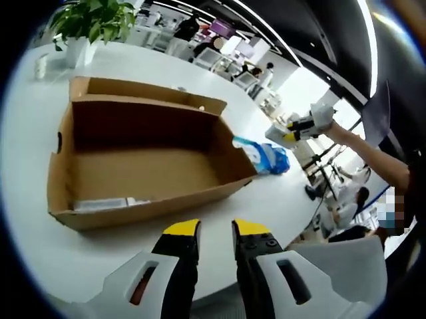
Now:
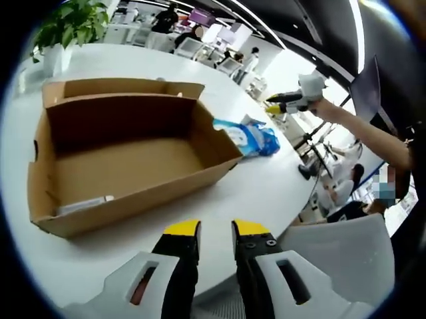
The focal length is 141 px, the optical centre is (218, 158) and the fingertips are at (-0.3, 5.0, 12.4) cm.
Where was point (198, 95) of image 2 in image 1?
[220, 111]
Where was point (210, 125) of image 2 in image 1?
[230, 143]
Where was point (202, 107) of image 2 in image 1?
[223, 124]
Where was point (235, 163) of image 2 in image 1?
[250, 180]
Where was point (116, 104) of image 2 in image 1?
[142, 111]
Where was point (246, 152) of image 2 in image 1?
[259, 170]
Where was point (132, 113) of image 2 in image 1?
[156, 122]
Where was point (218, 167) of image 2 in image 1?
[234, 183]
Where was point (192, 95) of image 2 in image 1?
[214, 111]
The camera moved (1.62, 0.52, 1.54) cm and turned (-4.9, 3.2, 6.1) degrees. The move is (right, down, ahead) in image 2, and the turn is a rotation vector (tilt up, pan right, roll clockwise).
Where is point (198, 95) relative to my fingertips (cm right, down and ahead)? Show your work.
Same point in image 1: (220, 111)
Lens distortion: small
Corrected for the turn = (220, 111) rotated by (4.9, -3.2, -6.1) degrees = (206, 98)
Disparity in x = 206 - 198 = 8 px, too small to triangulate
Estimated depth: about 27.5 cm
Right of the camera: about -4.2 cm
Down from the camera: about -13.4 cm
Offset = (right, down, depth) - fingertips = (-4.2, -13.4, 27.5) - (-0.3, 5.0, 12.4) = (-3.9, -18.4, 15.1) cm
Would the fingertips close on that exact spot? no
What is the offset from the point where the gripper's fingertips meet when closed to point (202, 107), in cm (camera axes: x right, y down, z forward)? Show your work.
Same point in image 1: (223, 124)
Lens distortion: small
Corrected for the turn = (223, 124) rotated by (4.9, -3.2, -6.1) degrees = (211, 111)
Disparity in x = 211 - 202 = 9 px, too small to triangulate
Estimated depth: about 26.0 cm
Right of the camera: about -3.1 cm
Down from the camera: about -10.0 cm
Offset = (right, down, depth) - fingertips = (-3.1, -10.0, 26.0) - (-0.3, 5.0, 12.4) = (-2.8, -15.0, 13.6) cm
Would the fingertips close on that exact spot? no
